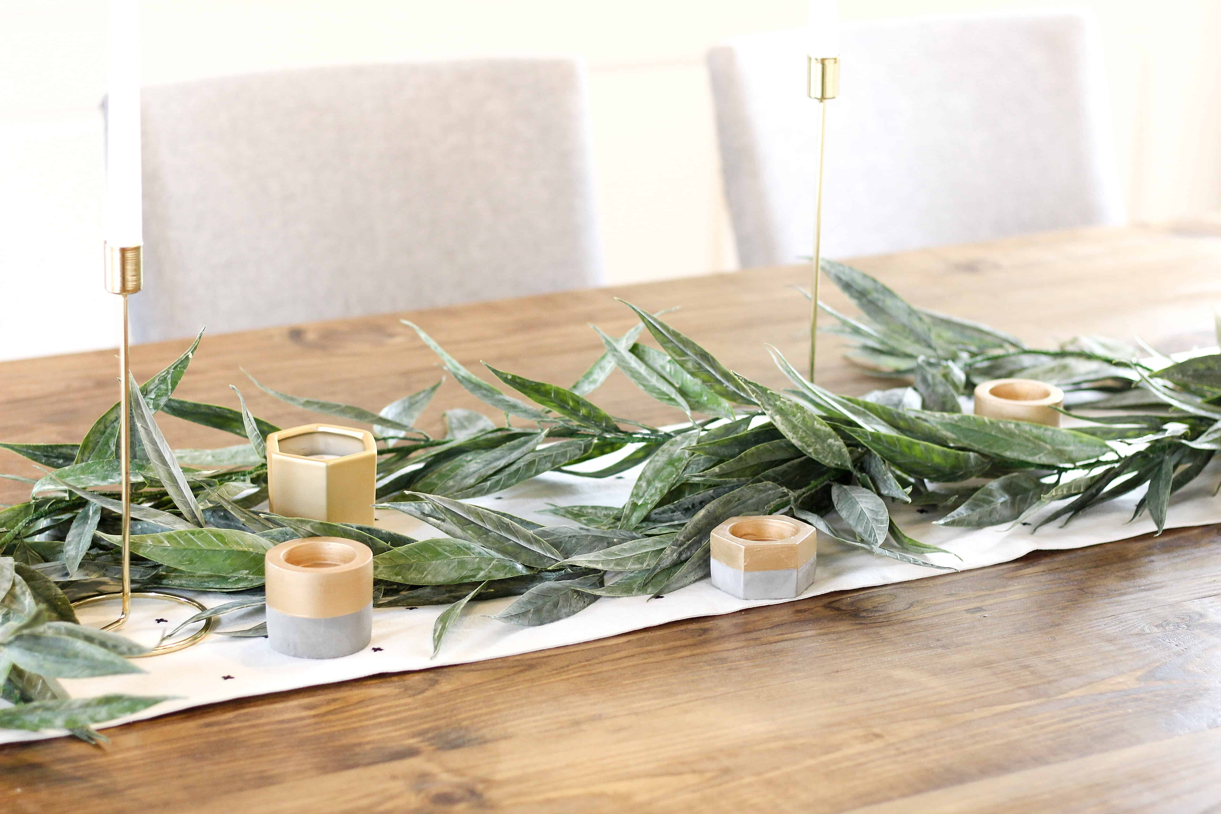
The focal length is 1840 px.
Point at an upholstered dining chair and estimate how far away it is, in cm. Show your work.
Location: (362, 190)
Opposite edges: (145, 220), (589, 165)
Size in the image = √((589 − 145)² + (220 − 165)²) = 447 px
True size ≈ 47.5 cm
Depth = focal length × true size ÷ size in the image = 1840 × 47.5 ÷ 447 = 195.5 cm
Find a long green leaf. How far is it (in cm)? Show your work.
Location: (1020, 439)
Opposite edges: (922, 415), (1110, 452)
Size in the image = √((1110 − 922)² + (452 − 415)²) = 192 px
True size ≈ 12.4 cm
Depth = focal length × true size ÷ size in the image = 1840 × 12.4 ÷ 192 = 118.8 cm
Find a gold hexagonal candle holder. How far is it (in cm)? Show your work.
Location: (763, 557)
Opposite edges: (712, 558), (817, 557)
Size in the image = √((817 − 712)² + (558 − 557)²) = 105 px
True size ≈ 6.4 cm
Depth = focal length × true size ÷ size in the image = 1840 × 6.4 ÷ 105 = 112.2 cm
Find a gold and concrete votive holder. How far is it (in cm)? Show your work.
Location: (319, 597)
Opposite edges: (314, 658), (325, 537)
Size in the image = √((325 − 314)² + (658 − 537)²) = 121 px
True size ≈ 6.8 cm
Depth = focal length × true size ÷ size in the image = 1840 × 6.8 ÷ 121 = 103.4 cm
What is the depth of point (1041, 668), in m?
1.050
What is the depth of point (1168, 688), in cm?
103.6
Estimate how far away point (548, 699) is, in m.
1.016
